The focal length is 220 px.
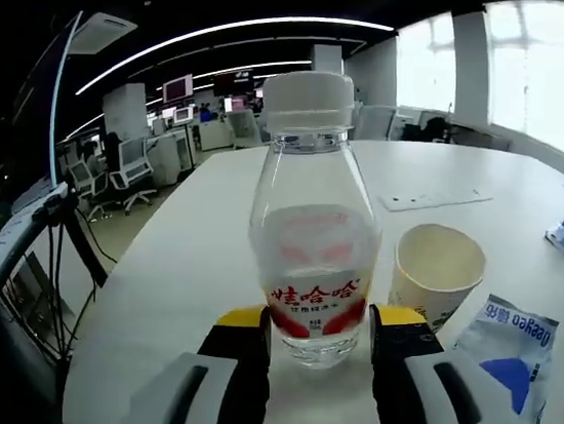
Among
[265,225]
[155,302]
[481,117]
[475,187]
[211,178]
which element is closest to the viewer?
[265,225]

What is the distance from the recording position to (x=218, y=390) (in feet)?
0.152

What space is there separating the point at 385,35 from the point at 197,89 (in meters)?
4.704

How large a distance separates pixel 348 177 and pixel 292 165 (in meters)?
0.019

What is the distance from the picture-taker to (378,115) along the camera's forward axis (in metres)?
1.485

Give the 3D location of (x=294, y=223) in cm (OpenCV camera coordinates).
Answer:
(0.4, 0.4, 7.1)

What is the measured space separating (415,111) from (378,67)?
1.998 meters

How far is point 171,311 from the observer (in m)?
0.193

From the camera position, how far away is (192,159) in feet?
10.809

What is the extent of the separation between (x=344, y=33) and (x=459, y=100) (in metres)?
3.252

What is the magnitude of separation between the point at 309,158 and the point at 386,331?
0.075 metres

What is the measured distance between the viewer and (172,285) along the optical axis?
0.226 metres

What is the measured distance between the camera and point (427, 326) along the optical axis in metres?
0.067

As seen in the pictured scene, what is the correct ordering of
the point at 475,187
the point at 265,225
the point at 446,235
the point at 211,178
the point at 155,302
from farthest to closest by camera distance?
the point at 211,178 → the point at 475,187 → the point at 155,302 → the point at 446,235 → the point at 265,225

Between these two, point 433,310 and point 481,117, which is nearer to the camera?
point 433,310

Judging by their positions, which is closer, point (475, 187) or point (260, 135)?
point (475, 187)

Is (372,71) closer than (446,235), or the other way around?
(446,235)

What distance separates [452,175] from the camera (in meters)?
0.445

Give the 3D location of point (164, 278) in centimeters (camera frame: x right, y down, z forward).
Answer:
(-15.2, 8.2, 23.9)

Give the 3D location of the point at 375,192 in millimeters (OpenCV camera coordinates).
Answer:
(178, -38, 386)

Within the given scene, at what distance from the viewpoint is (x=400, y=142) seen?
32.34 inches

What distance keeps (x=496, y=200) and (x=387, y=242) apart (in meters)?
0.347

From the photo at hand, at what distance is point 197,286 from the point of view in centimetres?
22.5
